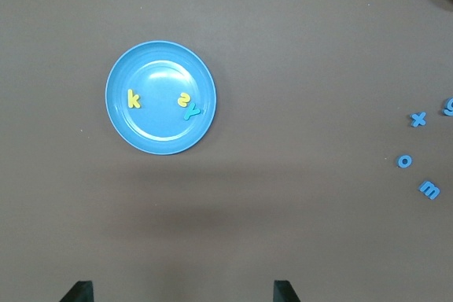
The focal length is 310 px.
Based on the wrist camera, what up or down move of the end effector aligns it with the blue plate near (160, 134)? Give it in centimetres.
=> 9.7 centimeters up
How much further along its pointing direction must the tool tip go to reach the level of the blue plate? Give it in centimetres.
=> 41.9 centimeters
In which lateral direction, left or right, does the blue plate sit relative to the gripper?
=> left
